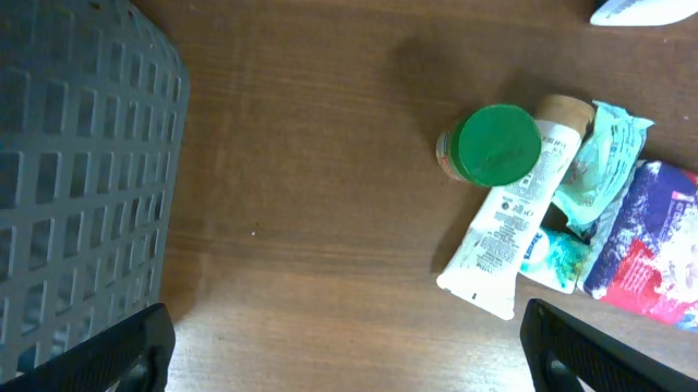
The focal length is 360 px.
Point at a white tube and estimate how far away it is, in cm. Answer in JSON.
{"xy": [478, 277], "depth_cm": 34.6}
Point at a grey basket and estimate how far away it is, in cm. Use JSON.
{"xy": [95, 76], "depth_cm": 21.1}
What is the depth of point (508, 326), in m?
0.382
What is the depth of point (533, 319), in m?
0.089
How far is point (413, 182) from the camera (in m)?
0.370
